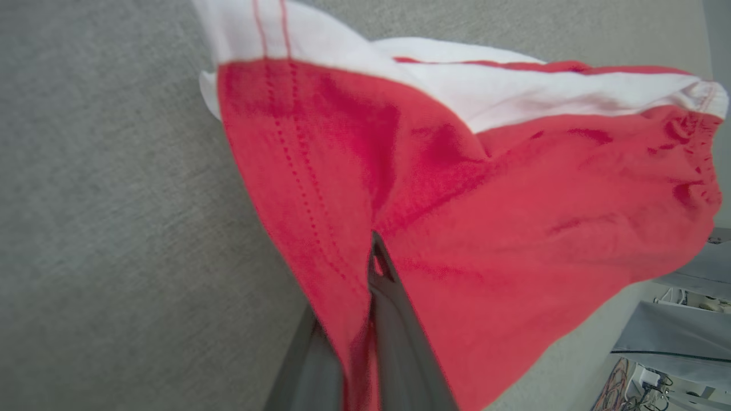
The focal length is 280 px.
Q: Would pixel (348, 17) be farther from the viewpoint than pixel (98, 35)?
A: yes
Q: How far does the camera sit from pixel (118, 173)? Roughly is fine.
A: 78 mm.
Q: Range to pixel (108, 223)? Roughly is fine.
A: It's 75 mm away.
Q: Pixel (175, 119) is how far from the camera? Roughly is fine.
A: Roughly 88 mm.
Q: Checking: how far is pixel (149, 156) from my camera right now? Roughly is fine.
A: I'd estimate 82 mm.
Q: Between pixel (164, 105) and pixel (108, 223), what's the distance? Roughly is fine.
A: Best guess: 41 mm.
